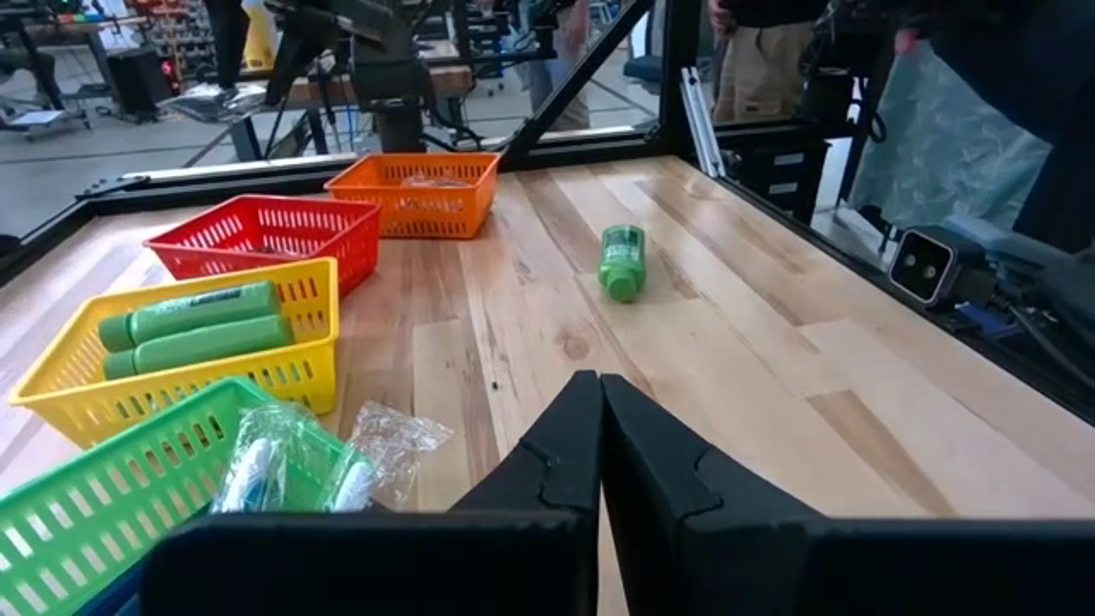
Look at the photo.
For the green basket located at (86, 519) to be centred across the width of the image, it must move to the right.
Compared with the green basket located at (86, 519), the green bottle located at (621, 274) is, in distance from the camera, farther.
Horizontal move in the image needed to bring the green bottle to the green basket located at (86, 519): left.
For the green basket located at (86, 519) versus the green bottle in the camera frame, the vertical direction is down.
